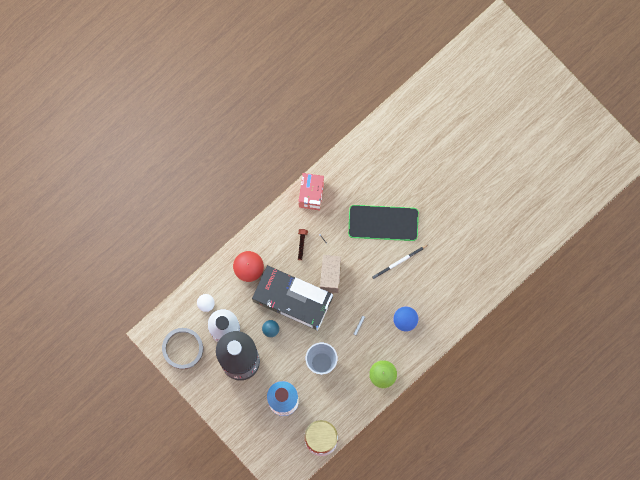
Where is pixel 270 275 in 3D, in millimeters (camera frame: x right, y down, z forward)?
(-112, 80, 4844)

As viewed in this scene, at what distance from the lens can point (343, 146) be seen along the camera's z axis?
495.0cm

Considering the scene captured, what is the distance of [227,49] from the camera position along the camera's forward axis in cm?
571.3

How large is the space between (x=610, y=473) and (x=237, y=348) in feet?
4.560

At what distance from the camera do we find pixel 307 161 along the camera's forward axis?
5.666 m

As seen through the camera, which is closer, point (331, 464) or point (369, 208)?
point (369, 208)

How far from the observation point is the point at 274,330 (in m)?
4.851

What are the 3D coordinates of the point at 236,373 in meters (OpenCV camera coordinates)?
(-0.182, 0.291, 4.689)

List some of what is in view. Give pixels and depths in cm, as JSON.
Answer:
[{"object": "box", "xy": [292, 297], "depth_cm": 483.6}, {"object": "cup", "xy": [321, 358], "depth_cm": 487.3}]

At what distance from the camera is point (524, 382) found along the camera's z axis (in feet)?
18.292

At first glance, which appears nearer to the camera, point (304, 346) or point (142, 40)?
point (304, 346)

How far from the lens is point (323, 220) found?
4.925m

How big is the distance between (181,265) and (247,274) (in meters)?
0.804

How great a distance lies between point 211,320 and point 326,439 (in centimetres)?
36.8

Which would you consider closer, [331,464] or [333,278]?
[333,278]

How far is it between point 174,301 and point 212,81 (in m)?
0.979

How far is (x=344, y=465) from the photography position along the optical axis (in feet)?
18.196

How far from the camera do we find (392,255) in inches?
193.37
